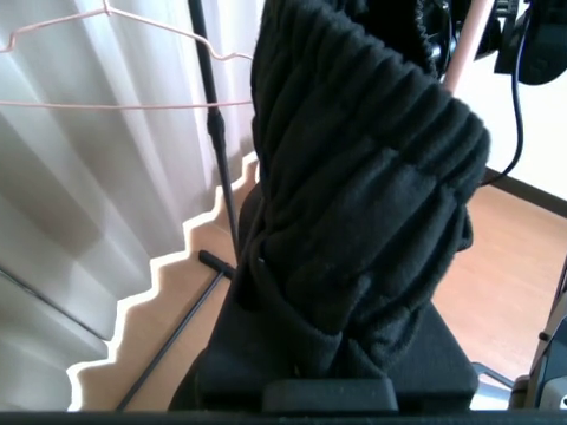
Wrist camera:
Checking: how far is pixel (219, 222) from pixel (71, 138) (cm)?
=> 82.3
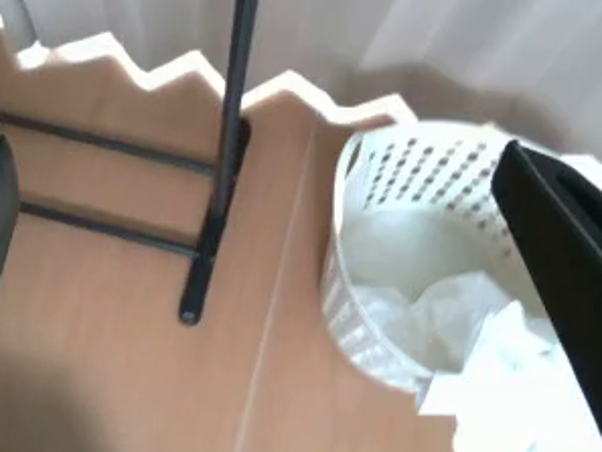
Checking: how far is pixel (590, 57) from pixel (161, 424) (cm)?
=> 92.3
